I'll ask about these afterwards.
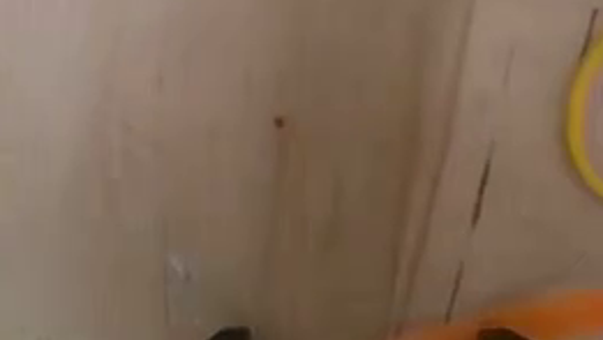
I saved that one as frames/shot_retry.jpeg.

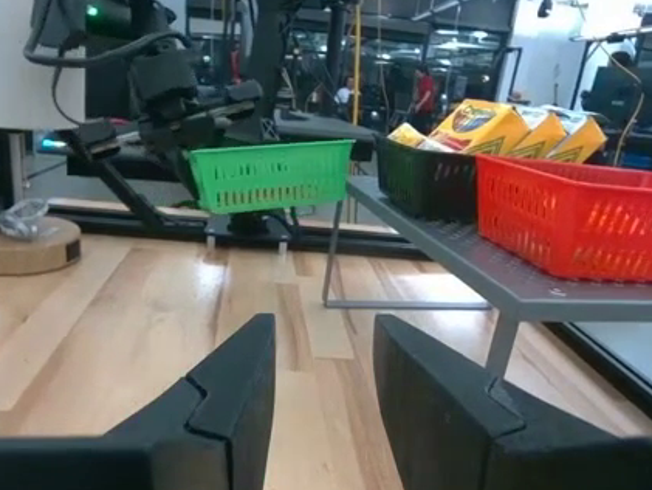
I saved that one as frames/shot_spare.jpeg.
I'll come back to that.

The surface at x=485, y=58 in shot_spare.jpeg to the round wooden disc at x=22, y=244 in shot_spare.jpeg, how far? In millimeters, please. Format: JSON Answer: {"answer_mm": 4153}
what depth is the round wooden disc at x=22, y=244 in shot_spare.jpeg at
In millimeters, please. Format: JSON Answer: {"answer_mm": 561}
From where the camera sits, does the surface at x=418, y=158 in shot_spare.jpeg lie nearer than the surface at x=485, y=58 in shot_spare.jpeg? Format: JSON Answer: {"answer": true}
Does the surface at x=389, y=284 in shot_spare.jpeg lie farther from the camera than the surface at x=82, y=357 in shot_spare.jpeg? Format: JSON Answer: {"answer": true}
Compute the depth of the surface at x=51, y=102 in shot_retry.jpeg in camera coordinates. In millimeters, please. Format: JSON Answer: {"answer_mm": 99}
